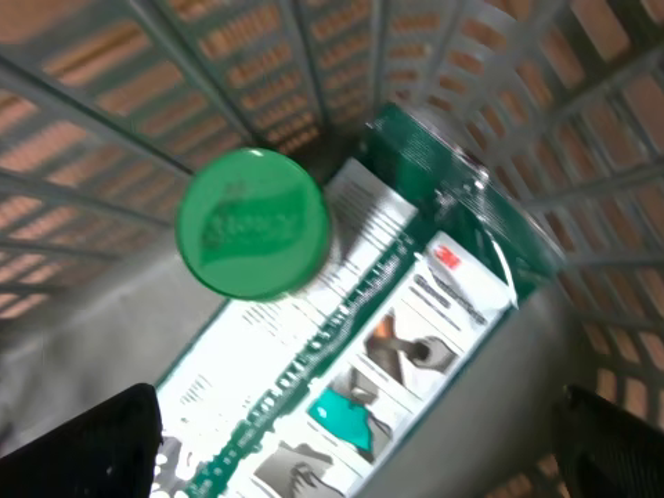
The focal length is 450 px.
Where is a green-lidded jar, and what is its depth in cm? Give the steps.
Pixel: (255, 228)
Edge pixels: (184, 260), (320, 192)
Span in pixels = sqrt((320 - 184)^2 + (260 - 192)^2) = 152 px
True span: about 6.5 cm
Distance from the camera = focal length * true span / span in pixels = 450 * 6.5 / 152 = 19.2 cm
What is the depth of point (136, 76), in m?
0.132
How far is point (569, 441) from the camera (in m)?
0.088
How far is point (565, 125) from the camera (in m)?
0.182
